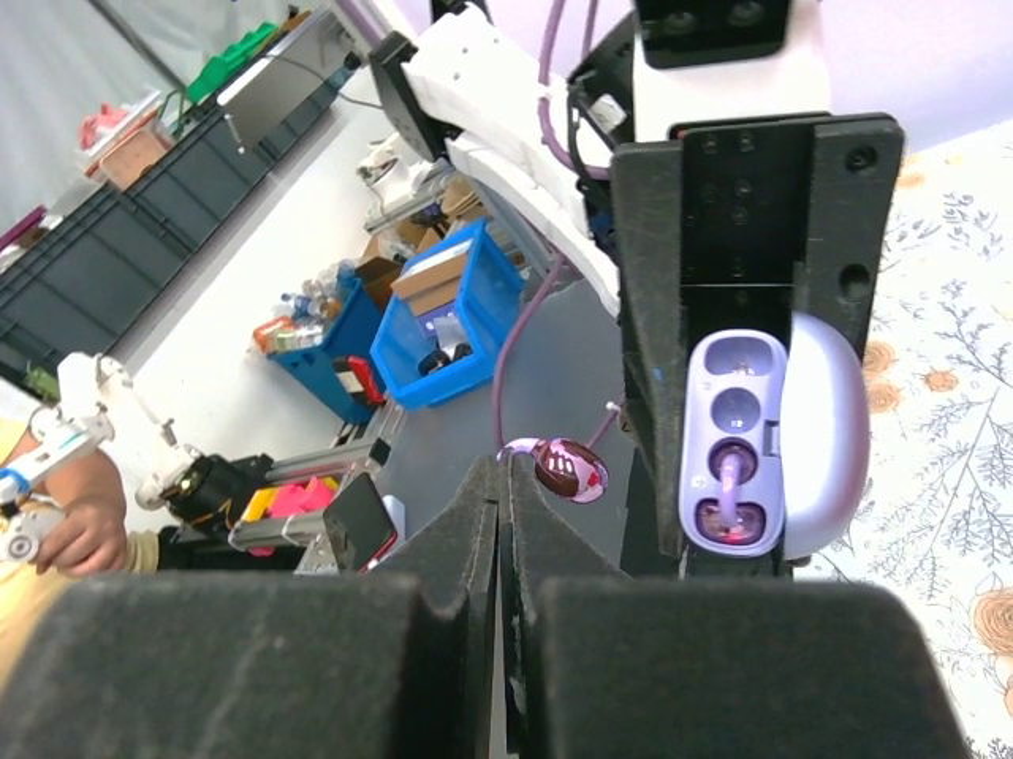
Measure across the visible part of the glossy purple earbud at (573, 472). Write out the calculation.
True size ≈ 2.1 cm
Edges: (534, 438), (599, 495)
Size in pixels = √((599 − 534)² + (495 − 438)²) = 86 px
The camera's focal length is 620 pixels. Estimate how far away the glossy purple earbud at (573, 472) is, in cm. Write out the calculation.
Depth = focal length × true size / size in pixels = 620 × 2.1 / 86 = 15.1 cm
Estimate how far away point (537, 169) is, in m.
0.41
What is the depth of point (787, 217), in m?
0.19
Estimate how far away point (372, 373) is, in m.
0.92
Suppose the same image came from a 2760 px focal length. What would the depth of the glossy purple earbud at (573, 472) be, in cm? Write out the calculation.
Depth = focal length × true size / size in pixels = 2760 × 2.1 / 86 = 67.4 cm
